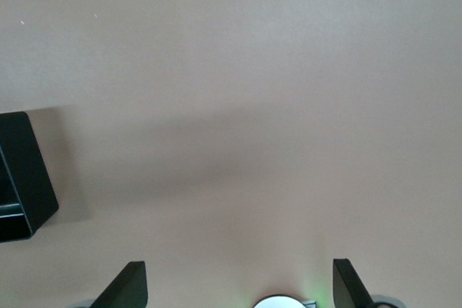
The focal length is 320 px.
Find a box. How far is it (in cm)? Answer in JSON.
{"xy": [18, 174], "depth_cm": 57.2}
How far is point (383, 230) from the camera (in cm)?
69.6
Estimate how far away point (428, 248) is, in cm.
70.9
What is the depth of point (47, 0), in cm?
56.9
